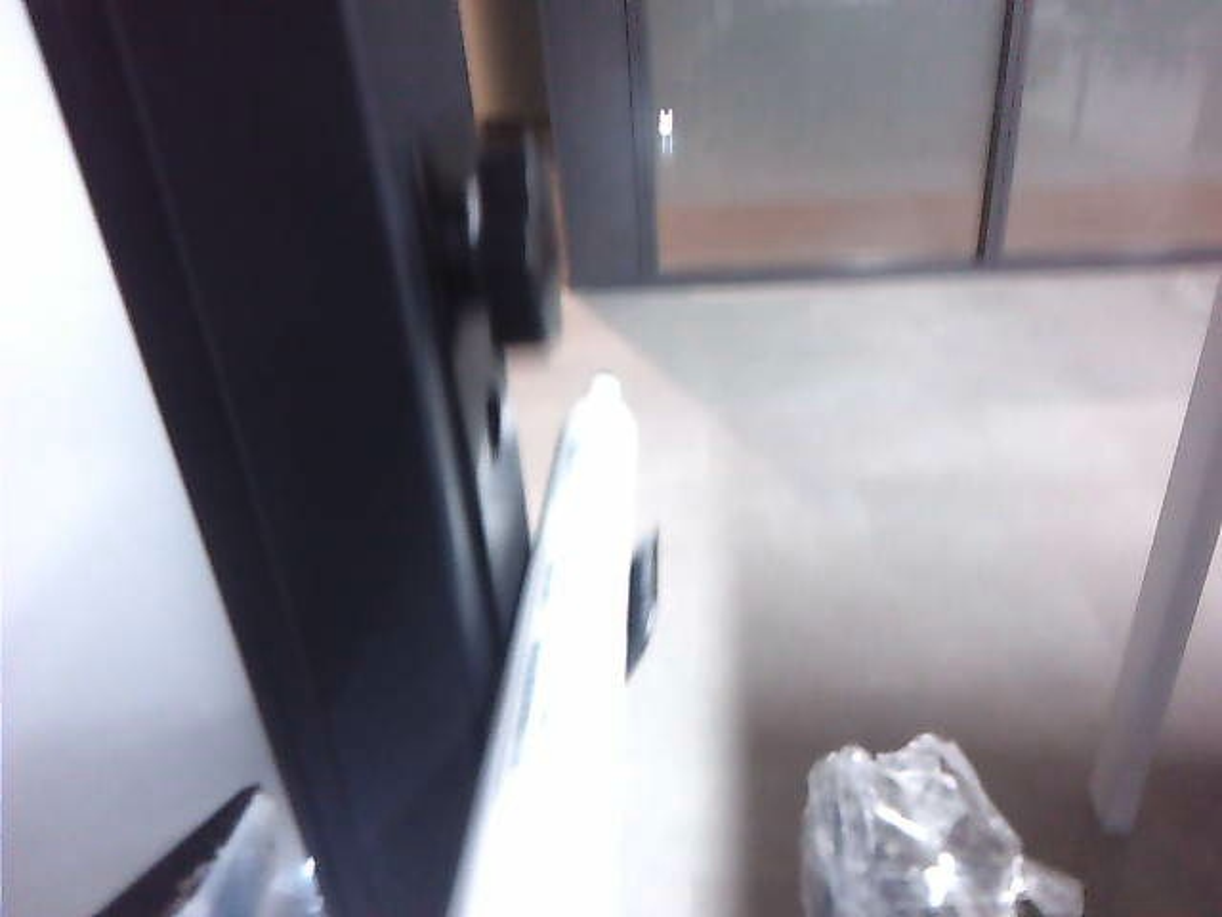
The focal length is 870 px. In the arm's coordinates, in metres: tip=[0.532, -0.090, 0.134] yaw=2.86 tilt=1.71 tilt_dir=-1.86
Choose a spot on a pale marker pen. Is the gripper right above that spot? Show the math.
Pale marker pen: at (564, 614)
Going straight down, the gripper lands at: (540, 793)
Gap right in the picture ≈ 0.001 m
Gap up in the picture ≈ 0.020 m
Picture right, in the arm's axes = (cos(yaw), sin(yaw)) = (cos(2.86), sin(2.86)) = (-0.961, 0.278)
Picture up, in the arm's axes = (-sin(yaw), cos(yaw)) = (-0.278, -0.961)
Move = gap right × picture right + gap up × picture up = 0.001 × (-0.961, 0.278) + 0.020 × (-0.278, -0.961) = (-0.007, -0.019) m
New position = tip + move = (0.532, -0.090) + (-0.007, -0.019) = (0.525, -0.109) m
Distance to move = √((-0.007)² + (-0.019)²) = 0.02025 m
Lined up (within 0.02 m)? 0.02025 ≥ 0.02, so no
